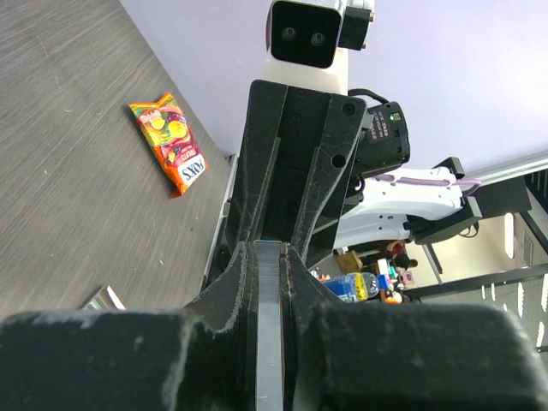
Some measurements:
1. Depth reading at point x=414, y=122, in centimetres?
around 72.8 centimeters
2. Of point x=315, y=193 and point x=101, y=359, which sits deeper in the scene?
point x=315, y=193
3. How far does the camera sit from point x=31, y=195, in centimetres?
around 33.9 centimeters
4. Tell me the distance from the camera to point x=54, y=98. Use centimetres.
around 39.8 centimeters
